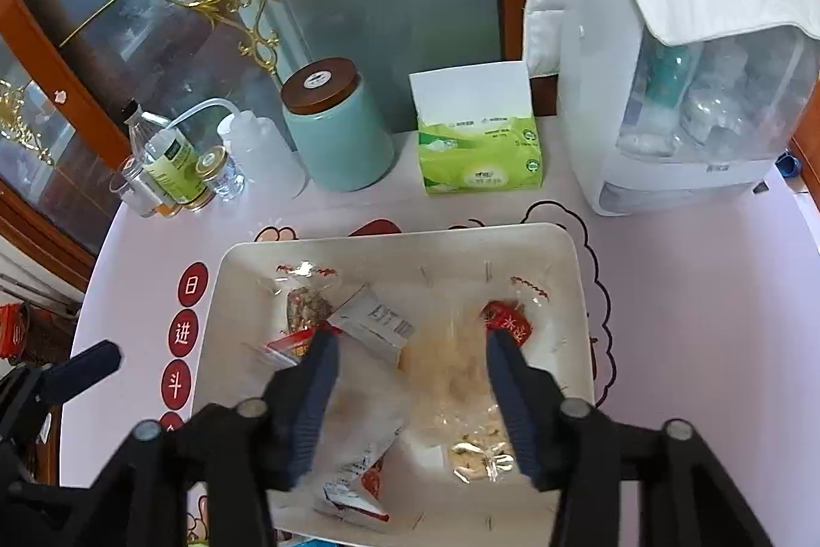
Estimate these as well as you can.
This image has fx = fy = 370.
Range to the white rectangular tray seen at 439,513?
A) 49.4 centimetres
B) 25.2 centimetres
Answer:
B)
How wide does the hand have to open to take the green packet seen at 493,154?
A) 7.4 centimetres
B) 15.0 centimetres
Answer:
A)
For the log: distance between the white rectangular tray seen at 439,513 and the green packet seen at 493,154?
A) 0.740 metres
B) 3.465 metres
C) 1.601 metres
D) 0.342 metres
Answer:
D)
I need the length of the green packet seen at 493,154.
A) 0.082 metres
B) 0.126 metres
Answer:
B)
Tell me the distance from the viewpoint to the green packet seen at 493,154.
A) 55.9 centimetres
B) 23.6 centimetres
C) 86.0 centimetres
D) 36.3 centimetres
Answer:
D)
